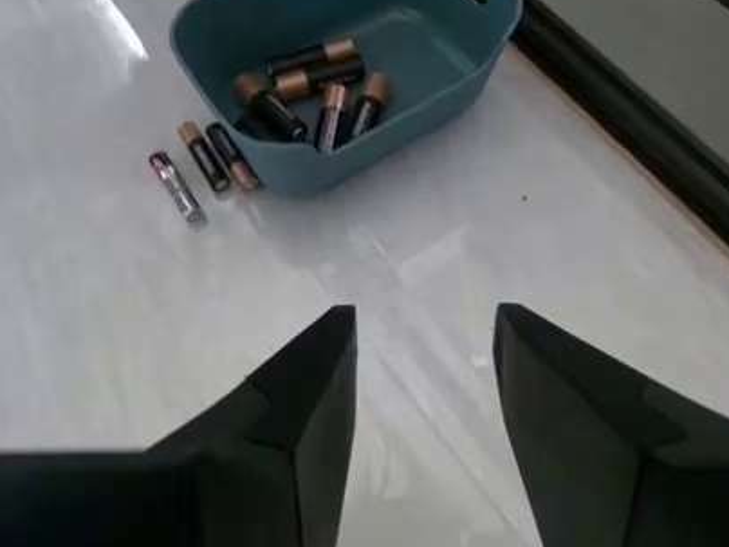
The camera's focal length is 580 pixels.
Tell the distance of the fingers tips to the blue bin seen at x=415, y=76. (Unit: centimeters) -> My estimate: 24.8 cm.
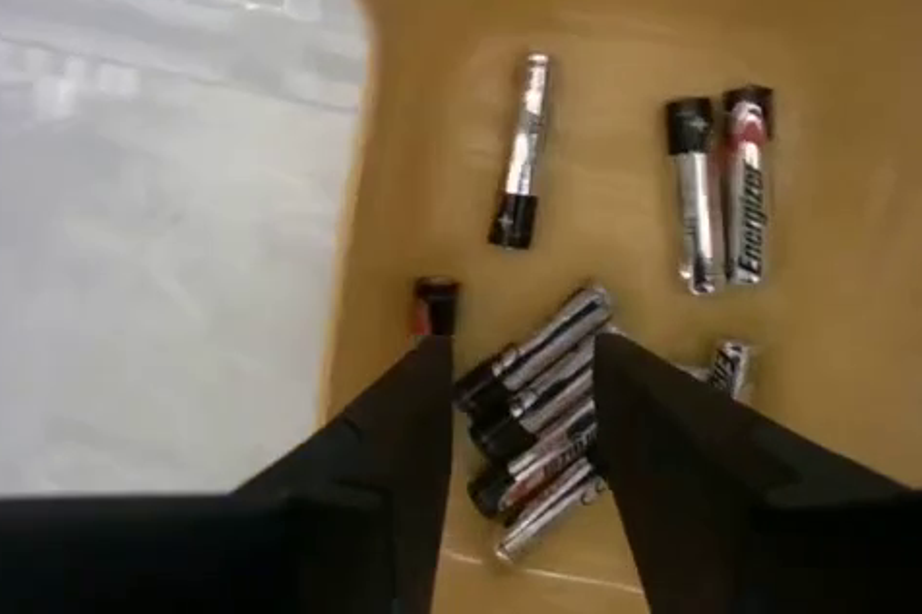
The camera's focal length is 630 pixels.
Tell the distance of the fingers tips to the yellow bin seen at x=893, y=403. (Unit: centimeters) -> My estimate: 6.9 cm.
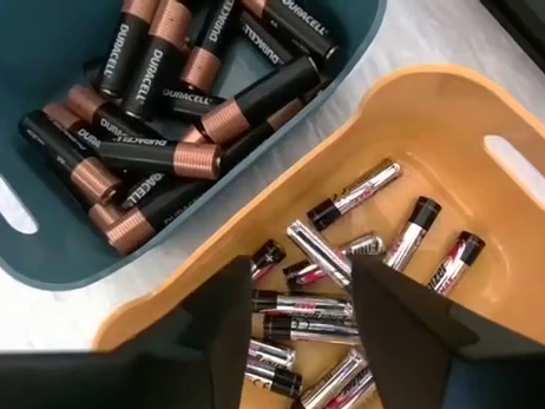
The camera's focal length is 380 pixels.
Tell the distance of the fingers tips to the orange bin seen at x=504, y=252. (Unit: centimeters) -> My estimate: 8.7 cm.
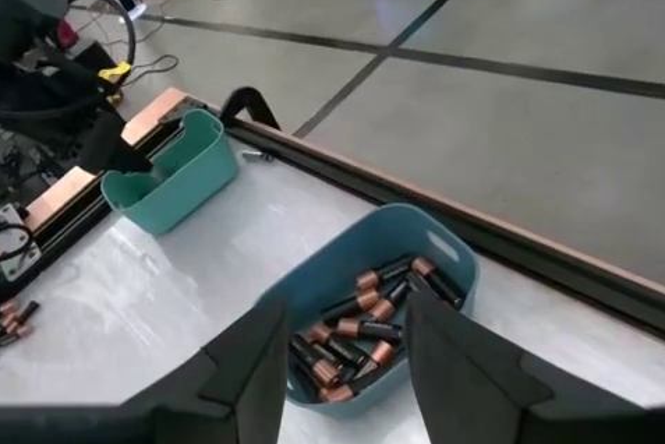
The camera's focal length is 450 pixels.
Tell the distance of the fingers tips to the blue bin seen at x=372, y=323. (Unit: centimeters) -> My estimate: 23.6 cm.
